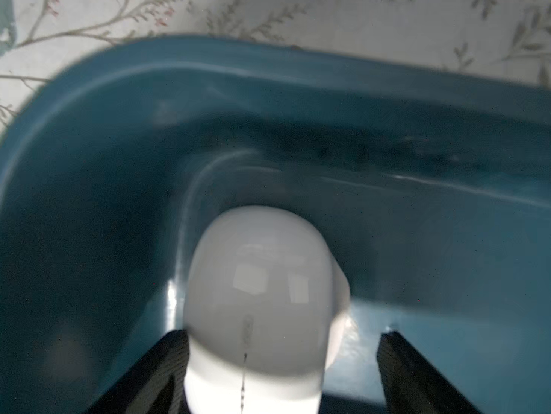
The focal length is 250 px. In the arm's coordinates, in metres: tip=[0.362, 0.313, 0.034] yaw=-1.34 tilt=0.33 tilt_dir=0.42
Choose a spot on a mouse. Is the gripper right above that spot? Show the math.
Mouse: pixel (259, 288)
Where the gripper would land: (288, 345)
Error right in the image ≈ -0.009 m
Error up in the image ≈ 0.023 m
Image right, in the arm's axes = (cos(yaw), sin(yaw)) = (cos(-1.34), sin(-1.34)) = (0.229, -0.973)
Image up, in the arm's axes = (-sin(yaw), cos(yaw)) = (0.973, 0.229)
Move = error right × image right + error up × image up = -0.009 × (0.229, -0.973) + 0.023 × (0.973, 0.229) = (0.020, 0.014) m
Goal = tip + move = (0.362, 0.313) + (0.020, 0.014) = (0.382, 0.327) m
Length of the move = √(0.020² + 0.014²) = 0.024 m
Lined up (within 0.02 m)? 0.024 ≥ 0.02, so no
